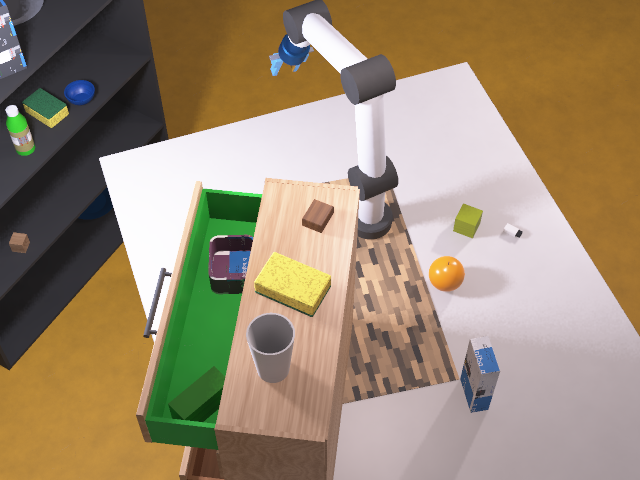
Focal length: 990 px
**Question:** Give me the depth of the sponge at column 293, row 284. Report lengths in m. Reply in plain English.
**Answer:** 1.69 metres from the camera.

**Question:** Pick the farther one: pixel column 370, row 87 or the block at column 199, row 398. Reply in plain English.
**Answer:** That's pixel column 370, row 87.

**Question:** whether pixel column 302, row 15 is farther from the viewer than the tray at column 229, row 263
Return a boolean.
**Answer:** true

